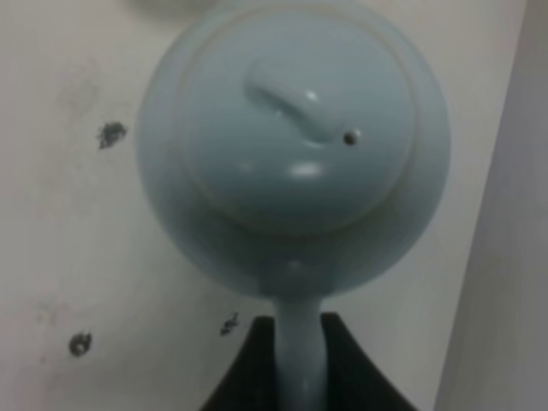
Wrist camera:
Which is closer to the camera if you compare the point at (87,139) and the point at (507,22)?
The point at (87,139)

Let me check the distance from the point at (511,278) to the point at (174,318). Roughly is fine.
284mm

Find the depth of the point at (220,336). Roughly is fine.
257mm

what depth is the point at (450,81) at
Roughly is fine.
322mm

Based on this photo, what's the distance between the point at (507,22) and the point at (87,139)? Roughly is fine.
282mm

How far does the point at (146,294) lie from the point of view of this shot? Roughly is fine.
229mm

